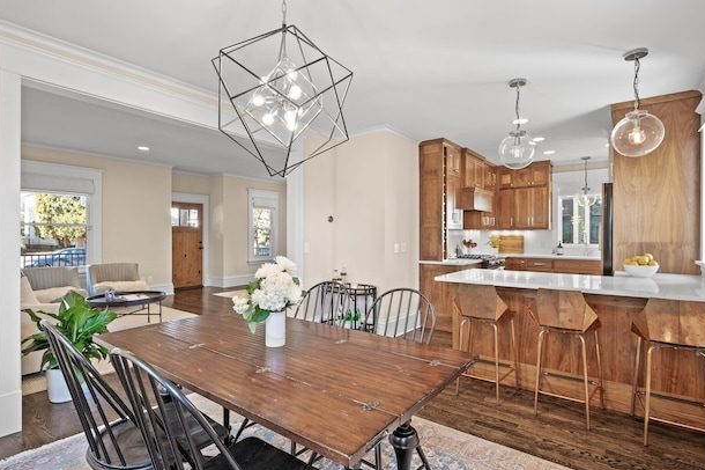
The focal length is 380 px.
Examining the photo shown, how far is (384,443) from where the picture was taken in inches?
93.9

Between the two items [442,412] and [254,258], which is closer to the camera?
[442,412]

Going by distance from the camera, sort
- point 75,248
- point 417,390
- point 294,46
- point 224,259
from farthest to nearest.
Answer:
point 224,259 > point 75,248 > point 294,46 > point 417,390

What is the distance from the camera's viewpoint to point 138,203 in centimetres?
729

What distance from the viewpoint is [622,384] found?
2.85 m

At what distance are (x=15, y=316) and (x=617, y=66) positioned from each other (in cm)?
472

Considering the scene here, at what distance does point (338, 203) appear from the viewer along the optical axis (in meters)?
5.06

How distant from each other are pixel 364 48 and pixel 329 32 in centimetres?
31

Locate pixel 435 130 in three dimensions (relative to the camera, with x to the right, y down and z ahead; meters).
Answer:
(1.05, -1.33, 4.87)

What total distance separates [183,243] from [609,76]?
841 cm

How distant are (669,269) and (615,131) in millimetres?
1567

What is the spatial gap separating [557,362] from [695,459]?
0.97m

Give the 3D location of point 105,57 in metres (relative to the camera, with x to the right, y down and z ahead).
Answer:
(-1.84, -1.32, 2.82)

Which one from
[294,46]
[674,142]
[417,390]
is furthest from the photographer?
[674,142]

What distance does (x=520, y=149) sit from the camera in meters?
3.30

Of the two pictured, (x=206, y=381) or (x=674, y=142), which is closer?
(x=206, y=381)

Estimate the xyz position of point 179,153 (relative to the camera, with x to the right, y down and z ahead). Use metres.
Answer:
(-3.02, -1.42, 6.63)

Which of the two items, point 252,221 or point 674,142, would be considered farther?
point 252,221

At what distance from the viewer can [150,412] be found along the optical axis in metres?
1.13

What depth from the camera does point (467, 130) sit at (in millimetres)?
4926

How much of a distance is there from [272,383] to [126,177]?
7.10 metres

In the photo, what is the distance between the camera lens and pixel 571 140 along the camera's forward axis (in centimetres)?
538

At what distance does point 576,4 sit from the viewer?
224cm
